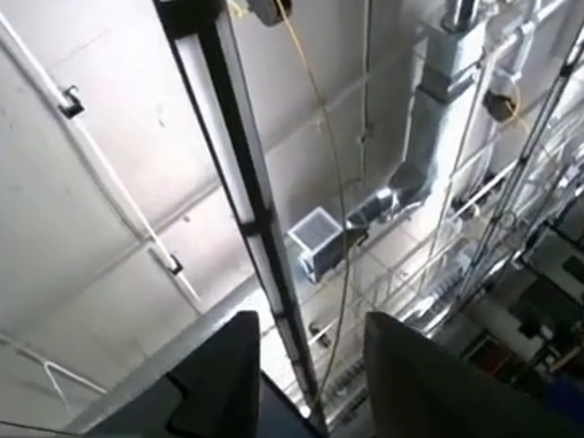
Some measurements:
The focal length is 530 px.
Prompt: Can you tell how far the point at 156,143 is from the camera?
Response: The camera is separated from the point at 156,143 by 105.0in.

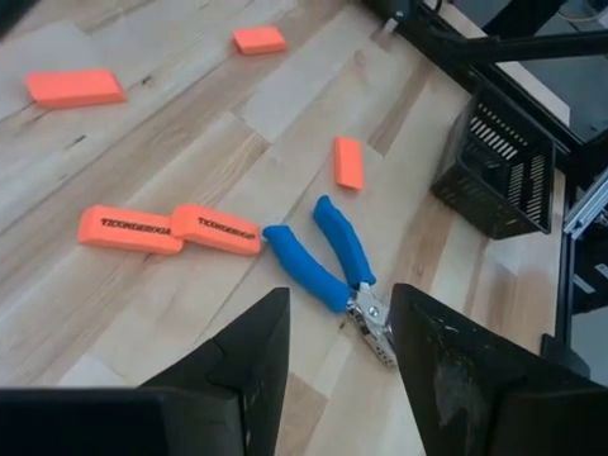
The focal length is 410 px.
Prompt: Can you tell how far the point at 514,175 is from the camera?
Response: The camera is separated from the point at 514,175 by 18.0in.

